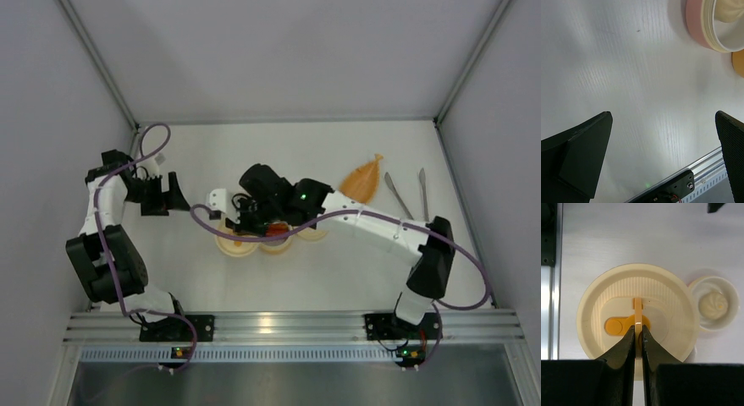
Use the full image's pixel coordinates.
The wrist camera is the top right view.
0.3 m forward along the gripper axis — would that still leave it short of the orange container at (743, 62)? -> no
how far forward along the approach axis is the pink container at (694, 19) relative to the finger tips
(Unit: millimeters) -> about 146 mm
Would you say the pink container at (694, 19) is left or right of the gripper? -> right
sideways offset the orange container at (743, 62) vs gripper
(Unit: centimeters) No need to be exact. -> 14 cm to the right
